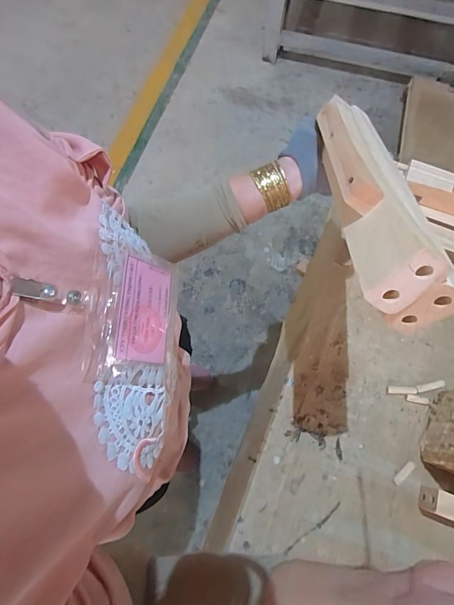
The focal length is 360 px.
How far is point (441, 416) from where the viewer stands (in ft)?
1.718

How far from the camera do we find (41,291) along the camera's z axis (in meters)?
0.213

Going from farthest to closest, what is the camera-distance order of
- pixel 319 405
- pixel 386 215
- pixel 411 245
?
pixel 319 405 → pixel 386 215 → pixel 411 245

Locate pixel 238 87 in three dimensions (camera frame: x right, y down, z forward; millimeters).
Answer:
(63, -1171, 1887)

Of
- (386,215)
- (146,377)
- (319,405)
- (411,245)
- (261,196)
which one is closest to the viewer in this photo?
(411,245)

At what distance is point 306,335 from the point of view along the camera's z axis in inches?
23.28

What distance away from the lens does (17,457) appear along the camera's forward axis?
188mm

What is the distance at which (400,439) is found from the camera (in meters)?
0.545

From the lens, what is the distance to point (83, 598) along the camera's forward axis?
0.769 ft

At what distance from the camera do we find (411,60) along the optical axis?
5.929ft

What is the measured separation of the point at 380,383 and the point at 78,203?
507 mm

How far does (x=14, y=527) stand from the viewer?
184mm

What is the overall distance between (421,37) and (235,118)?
119.0 centimetres

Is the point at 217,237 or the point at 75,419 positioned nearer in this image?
the point at 75,419

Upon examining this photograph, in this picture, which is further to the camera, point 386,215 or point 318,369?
point 318,369

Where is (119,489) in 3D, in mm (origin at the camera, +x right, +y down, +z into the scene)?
(-70, 121, 239)

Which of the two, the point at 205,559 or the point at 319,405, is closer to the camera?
the point at 205,559

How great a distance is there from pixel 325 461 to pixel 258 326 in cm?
94.0

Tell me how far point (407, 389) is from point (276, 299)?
93.8 cm

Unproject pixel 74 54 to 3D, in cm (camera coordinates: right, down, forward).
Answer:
(-100.4, -163.0, 224.6)

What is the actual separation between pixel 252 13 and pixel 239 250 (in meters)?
1.625

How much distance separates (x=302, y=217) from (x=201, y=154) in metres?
0.622

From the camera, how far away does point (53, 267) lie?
0.754 ft
